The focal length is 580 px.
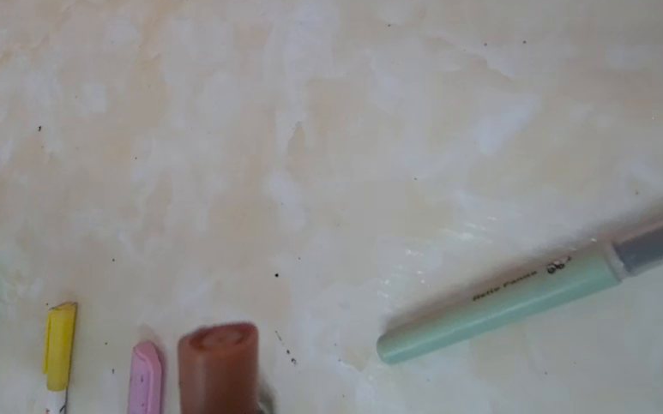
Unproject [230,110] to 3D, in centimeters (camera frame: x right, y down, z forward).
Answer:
(-4.7, -4.2, 25.5)

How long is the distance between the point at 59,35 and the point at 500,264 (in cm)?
25.3

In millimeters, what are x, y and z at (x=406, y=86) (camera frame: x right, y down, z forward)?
(26, -44, 222)

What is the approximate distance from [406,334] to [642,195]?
8.5cm

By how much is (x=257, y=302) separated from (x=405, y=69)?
110 millimetres

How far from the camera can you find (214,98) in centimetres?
25.8

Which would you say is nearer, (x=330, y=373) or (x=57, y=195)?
(x=330, y=373)

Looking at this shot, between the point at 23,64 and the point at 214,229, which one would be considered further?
the point at 23,64

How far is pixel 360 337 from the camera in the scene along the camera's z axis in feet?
0.772

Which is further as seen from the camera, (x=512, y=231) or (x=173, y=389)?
(x=173, y=389)

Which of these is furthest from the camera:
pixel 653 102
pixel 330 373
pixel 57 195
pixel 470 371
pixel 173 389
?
pixel 57 195

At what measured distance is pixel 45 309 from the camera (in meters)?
0.310

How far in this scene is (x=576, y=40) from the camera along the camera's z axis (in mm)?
200

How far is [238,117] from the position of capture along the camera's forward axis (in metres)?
0.253

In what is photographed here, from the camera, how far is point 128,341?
0.936ft

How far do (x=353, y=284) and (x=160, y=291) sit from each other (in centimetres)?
9.9

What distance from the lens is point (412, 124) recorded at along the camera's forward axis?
223mm

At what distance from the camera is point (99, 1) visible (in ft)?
0.942

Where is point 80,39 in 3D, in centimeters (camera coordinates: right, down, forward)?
(-14.0, -8.8, 29.3)

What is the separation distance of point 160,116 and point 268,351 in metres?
0.114

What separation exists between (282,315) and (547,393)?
9.7 centimetres

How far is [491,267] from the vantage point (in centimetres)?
21.5

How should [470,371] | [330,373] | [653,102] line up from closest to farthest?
[653,102] < [470,371] < [330,373]
